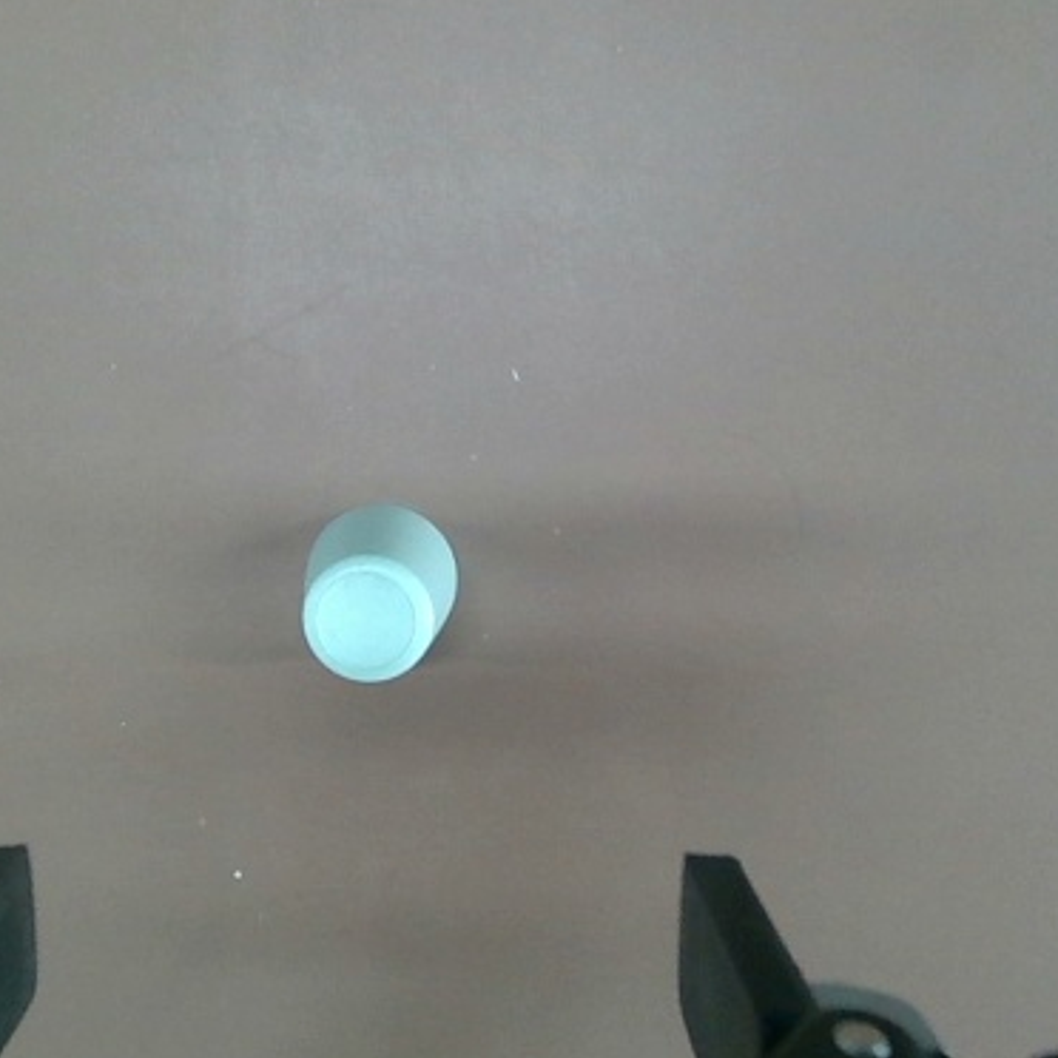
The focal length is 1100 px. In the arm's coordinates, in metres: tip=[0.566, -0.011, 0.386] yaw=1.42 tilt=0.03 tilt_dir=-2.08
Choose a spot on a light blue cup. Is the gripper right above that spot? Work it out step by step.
Light blue cup: pixel (382, 581)
Going straight down, the gripper lands at: (437, 516)
Error right in the image ~ -0.022 m
Error up in the image ~ -0.015 m
Image right, in the arm's axes = (cos(yaw), sin(yaw)) = (cos(1.42), sin(1.42)) = (0.150, 0.989)
Image up, in the arm's axes = (-sin(yaw), cos(yaw)) = (-0.989, 0.150)
Move = error right * image right + error up * image up = -0.022 * (0.150, 0.989) + (-0.015) * (-0.989, 0.150) = (0.012, -0.024) m
Target = tip + move = (0.566, -0.011) + (0.012, -0.024) = (0.578, -0.035) m
Distance to move = sqrt(0.012**2 + (-0.024)**2) = 0.027 m
Lined up (within 0.02 m)? 0.027 >= 0.02, so no
